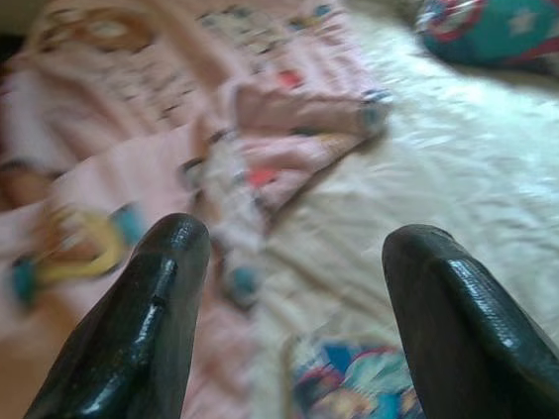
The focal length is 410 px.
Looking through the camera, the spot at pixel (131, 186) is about 13.0 inches away.
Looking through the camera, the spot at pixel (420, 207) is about 21.5 inches away.
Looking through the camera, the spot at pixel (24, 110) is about 16.6 inches away.
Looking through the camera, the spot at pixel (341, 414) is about 11.8 inches away.
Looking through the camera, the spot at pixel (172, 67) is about 23.7 inches away.
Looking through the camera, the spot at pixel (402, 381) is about 13.2 inches away.
